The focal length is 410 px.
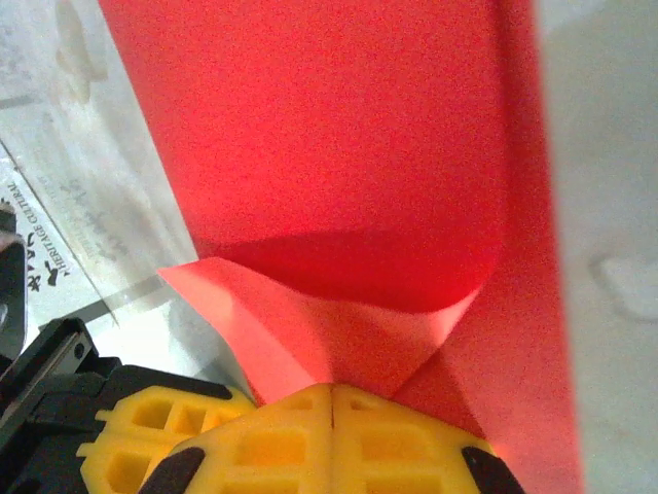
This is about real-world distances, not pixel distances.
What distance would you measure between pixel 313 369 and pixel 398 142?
6.3cm

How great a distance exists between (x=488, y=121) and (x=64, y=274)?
312 mm

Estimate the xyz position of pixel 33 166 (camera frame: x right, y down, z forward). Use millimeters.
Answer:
(-197, -57, 267)

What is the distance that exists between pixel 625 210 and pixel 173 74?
0.089 metres

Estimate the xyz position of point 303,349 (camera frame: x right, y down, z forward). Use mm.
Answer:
(-6, 24, 98)

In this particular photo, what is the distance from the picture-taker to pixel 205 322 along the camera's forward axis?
143 mm

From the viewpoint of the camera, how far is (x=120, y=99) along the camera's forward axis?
11.7cm

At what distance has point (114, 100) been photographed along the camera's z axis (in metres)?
0.120

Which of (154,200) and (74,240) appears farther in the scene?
(74,240)

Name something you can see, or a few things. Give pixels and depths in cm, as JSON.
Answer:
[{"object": "sheet", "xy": [330, 134], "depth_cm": 6.3}]

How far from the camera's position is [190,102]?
8.9 cm

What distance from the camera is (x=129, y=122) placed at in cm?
11.9

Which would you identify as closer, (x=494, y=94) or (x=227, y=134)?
(x=494, y=94)

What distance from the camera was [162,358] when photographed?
218mm

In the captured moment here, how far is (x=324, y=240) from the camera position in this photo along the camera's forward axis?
0.246 feet

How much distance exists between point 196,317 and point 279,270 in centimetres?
7.0

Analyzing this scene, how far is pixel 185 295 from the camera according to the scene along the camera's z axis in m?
0.127

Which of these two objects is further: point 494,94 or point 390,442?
point 390,442
